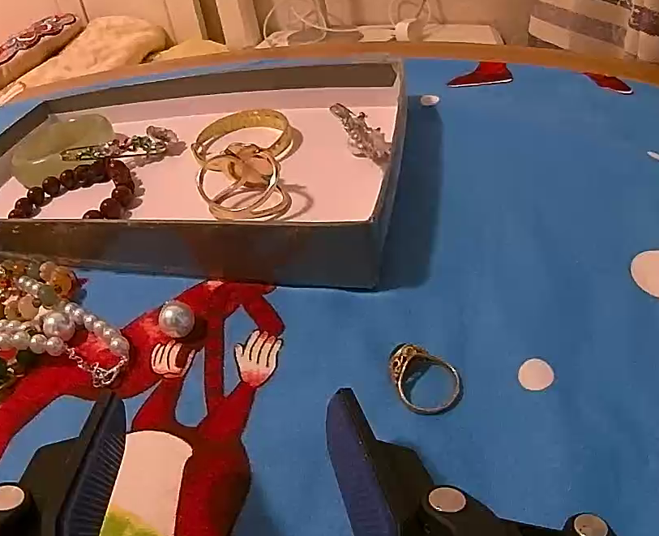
### I'd like to know which is nearer the camera: the spot at pixel (472,272) or the spot at pixel (99,477).
The spot at pixel (99,477).

### From the camera, how far is the spot at pixel (83,20), in inches?
42.4 inches.

### What's the spatial distance between the spot at pixel (116,271) and the spot at pixel (83,20), in inches?
47.3 inches.

### Please report the distance between the lens and the spot at pixel (87,34). Measure in inches.
37.4 inches.

### Is the gap between the camera and the spot at pixel (250,332) smaller than 5 inches?
No.

### Is it the case that the spot at pixel (338,386) is closer to the camera than the spot at pixel (116,271)?
Yes.

### Distance, the spot at pixel (472,272) to the spot at pixel (99,477), in inches?
6.1 inches.

### Length of the straight line joining the spot at pixel (338,386) and the spot at pixel (250,332), in inches?
1.7 inches.

